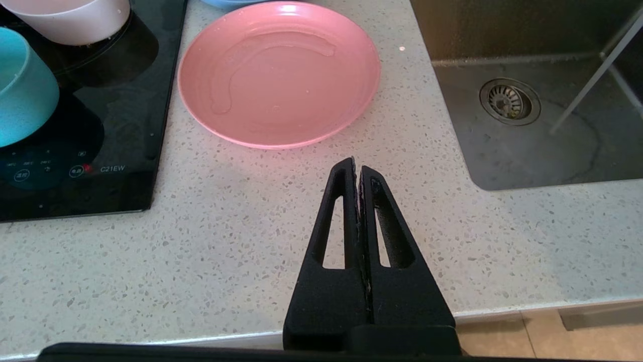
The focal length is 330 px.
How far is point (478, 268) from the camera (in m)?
0.266
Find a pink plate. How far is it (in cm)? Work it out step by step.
Pixel: (278, 73)
Opposite edges: (177, 86), (380, 64)
Apparent size = √((380 − 177)² + (86 − 64)²) = 204 px
True size ≈ 20.4 cm
Depth = focal length × true size ÷ apparent size = 330 × 20.4 ÷ 204 = 33.0 cm
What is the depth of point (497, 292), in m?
0.257
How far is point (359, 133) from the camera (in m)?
0.327
